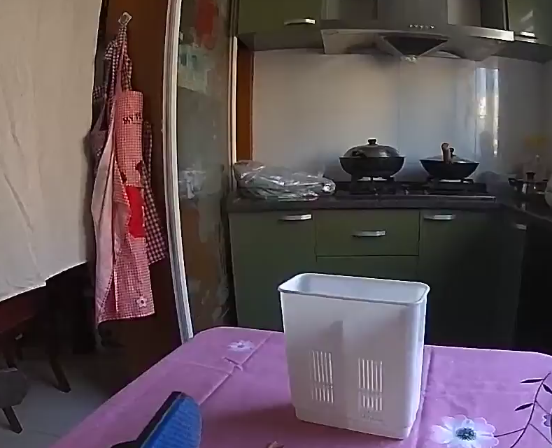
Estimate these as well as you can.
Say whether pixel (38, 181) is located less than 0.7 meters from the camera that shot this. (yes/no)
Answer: no
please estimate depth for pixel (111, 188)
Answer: About 1.4 meters.
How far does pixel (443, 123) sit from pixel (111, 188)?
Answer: That's roughly 1.8 meters.
